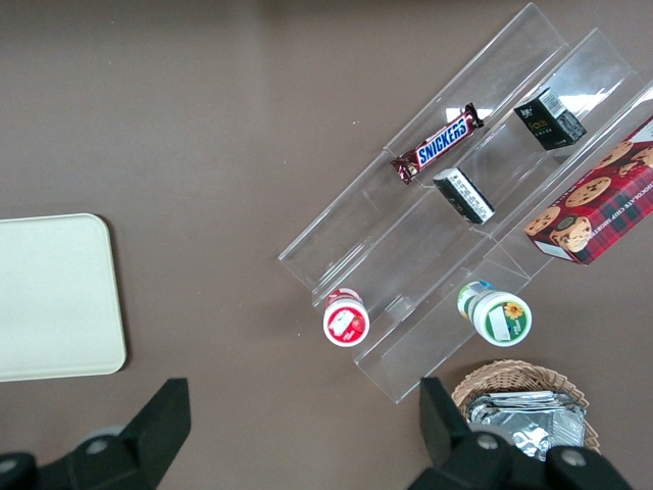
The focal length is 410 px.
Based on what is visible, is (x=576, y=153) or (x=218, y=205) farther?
(x=218, y=205)

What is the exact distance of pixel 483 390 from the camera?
62.5 cm

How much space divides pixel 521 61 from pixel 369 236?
331 millimetres

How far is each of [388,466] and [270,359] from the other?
0.850 feet

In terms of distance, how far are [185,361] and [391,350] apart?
0.33 metres

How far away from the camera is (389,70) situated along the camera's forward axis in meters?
0.59

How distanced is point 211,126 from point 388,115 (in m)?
0.26

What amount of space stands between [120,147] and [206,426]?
458mm

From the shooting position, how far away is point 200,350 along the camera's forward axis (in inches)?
25.48

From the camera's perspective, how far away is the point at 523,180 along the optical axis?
23.71 inches

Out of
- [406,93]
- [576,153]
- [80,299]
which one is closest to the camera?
[576,153]

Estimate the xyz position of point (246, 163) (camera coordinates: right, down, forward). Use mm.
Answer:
(-131, -119, 613)

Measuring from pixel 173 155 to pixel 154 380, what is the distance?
0.36 m

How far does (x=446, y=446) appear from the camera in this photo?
108mm

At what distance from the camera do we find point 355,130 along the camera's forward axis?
60.6cm

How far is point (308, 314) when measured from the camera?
2.095 feet

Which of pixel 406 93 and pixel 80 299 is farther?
pixel 80 299

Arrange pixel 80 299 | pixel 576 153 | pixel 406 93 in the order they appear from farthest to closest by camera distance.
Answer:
pixel 80 299 > pixel 406 93 > pixel 576 153

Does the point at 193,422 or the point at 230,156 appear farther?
the point at 193,422

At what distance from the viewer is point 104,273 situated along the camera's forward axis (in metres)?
0.63

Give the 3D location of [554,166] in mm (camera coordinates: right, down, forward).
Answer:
(316, -107, 581)

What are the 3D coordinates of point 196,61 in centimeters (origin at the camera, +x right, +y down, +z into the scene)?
(-20.0, -26.5, 59.7)

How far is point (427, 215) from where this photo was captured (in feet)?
2.02
